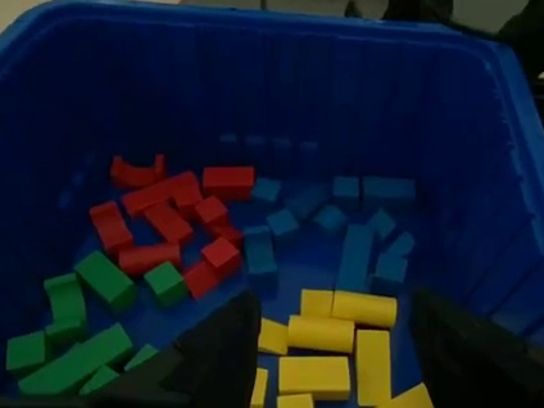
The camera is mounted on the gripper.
If someone wants the gripper to touch the red block seen at (105, 213), which way, left or right, should they move it in the camera's view?
left
Using screen coordinates where y increases downward, is the dy needed to move a cursor from the red block seen at (105, 213) to the green block seen at (105, 277) positive or negative?
positive
If the wrist camera were remounted upside down, on which side of the red block seen at (105, 213) would the gripper show up in its photos, right or left?
left
Is the green block seen at (105, 277) lost if only the left half of the frame is kept?
no
